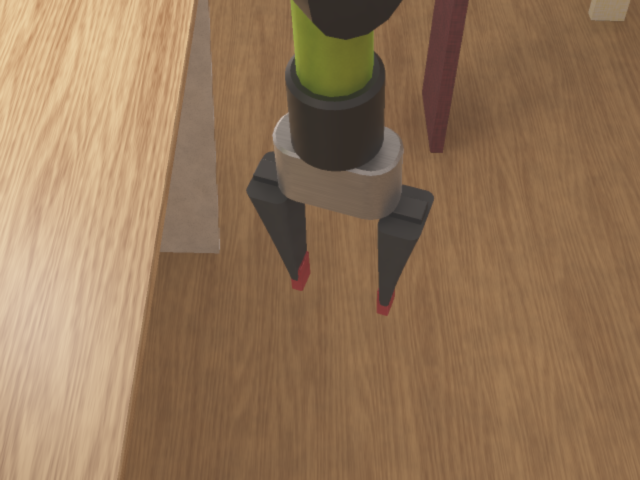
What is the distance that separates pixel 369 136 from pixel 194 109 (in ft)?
4.171

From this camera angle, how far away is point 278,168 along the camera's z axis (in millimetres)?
562

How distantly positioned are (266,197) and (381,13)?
0.175 meters

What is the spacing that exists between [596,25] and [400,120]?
734 mm

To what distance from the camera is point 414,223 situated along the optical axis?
1.875 ft

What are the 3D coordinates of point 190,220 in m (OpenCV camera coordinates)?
(-0.261, -0.039, 1.945)

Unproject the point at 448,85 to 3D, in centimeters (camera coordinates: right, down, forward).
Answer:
(28.3, -34.1, 213.0)

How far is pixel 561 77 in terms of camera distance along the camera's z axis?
2.510 metres

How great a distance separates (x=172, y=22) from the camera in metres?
1.437

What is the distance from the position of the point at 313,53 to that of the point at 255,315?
1.454m

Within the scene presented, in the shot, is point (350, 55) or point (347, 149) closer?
point (350, 55)

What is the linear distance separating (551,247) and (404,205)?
5.117 feet

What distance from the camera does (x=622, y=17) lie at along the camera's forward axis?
8.853ft

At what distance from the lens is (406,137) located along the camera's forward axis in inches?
90.90

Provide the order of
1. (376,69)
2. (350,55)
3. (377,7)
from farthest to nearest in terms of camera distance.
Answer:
(376,69) → (350,55) → (377,7)

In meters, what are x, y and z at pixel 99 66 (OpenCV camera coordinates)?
(-0.308, -0.243, 1.352)

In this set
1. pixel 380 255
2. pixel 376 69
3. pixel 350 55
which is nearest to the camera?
pixel 350 55

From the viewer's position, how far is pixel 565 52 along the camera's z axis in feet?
8.504

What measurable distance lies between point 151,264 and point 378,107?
0.633m

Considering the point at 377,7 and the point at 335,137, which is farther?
the point at 335,137

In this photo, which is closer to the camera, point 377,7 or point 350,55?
point 377,7

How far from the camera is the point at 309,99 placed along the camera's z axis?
19.33 inches

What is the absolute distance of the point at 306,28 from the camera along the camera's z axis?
1.506 feet
